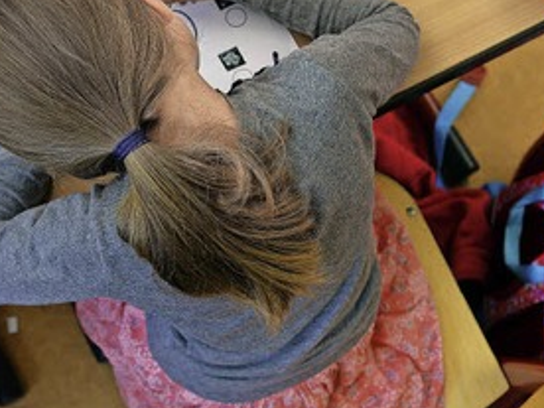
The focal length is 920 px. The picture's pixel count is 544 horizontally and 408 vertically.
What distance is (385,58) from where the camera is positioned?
997 mm

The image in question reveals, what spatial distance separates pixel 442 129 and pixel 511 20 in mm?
629

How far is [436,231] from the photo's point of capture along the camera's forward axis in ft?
5.30

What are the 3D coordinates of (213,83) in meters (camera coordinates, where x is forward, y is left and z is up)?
(1.09, 0.07, 0.14)

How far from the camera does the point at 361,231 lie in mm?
959

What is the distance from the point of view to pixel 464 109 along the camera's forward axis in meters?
1.91

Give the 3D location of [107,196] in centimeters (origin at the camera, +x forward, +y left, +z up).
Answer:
(87, 16, 1)

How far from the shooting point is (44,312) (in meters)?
1.77

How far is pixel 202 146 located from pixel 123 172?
113 mm

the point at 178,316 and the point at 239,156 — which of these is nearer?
the point at 239,156

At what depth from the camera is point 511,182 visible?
1.77 metres

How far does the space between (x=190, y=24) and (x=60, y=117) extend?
0.38 m

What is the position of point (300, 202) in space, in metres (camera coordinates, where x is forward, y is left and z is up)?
(0.84, -0.03, 0.00)

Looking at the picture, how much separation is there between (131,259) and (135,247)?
0.05 meters

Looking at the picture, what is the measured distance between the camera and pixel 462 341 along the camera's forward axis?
1290 millimetres

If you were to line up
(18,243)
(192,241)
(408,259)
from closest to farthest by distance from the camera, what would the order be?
1. (192,241)
2. (18,243)
3. (408,259)

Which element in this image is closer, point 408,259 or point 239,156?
point 239,156

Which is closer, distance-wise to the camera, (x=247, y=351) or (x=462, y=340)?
(x=247, y=351)

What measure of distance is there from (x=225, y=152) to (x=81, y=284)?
0.77ft

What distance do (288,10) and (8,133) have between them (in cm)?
41

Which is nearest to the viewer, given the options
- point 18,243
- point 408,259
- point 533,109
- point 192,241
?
point 192,241

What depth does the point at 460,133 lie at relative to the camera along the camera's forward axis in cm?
189

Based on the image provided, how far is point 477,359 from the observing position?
1.29 metres
